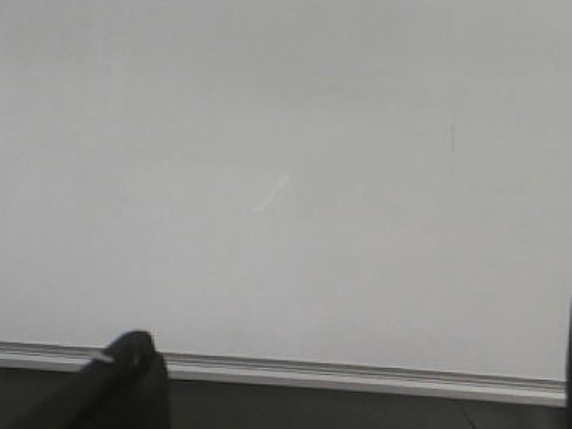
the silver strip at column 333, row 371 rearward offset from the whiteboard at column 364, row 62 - 99 millimetres
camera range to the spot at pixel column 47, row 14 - 333 millimetres
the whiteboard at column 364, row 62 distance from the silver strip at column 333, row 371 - 187 millimetres
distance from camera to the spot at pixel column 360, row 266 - 385 millimetres
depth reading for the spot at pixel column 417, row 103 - 333 millimetres
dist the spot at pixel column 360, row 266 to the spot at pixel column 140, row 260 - 116 millimetres
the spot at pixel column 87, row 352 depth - 438 millimetres
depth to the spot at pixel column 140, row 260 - 400 millimetres
